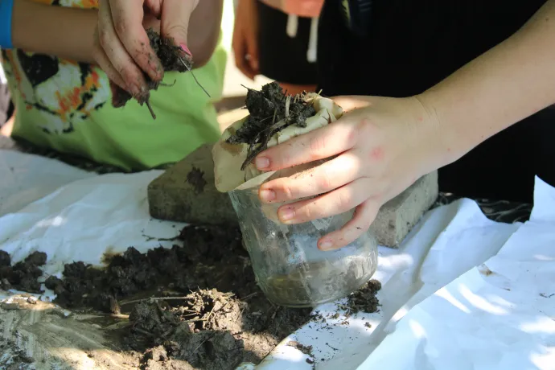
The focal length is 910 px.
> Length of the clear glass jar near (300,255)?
~142 mm
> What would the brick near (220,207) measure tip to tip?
~306 mm
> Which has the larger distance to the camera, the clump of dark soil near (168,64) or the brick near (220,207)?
The brick
